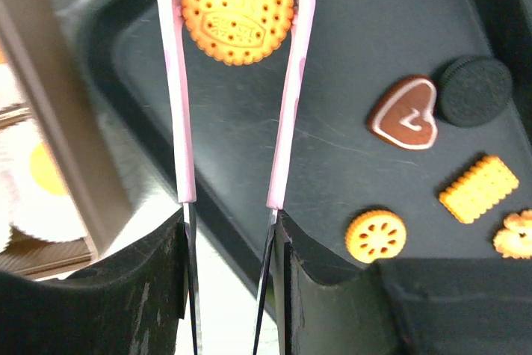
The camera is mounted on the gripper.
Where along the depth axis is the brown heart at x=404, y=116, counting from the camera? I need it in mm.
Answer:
About 214 mm from the camera.
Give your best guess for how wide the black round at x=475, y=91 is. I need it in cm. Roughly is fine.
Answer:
Approximately 5 cm.
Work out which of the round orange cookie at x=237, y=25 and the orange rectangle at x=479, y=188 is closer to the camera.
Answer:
The round orange cookie is nearer the lens.
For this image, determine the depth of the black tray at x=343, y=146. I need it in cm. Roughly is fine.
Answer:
It's about 23 cm away.
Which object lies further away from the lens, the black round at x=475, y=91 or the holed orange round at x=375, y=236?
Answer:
It would be the holed orange round.
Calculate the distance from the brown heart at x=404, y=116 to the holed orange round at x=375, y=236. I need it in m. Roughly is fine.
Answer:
That's roughly 0.09 m.
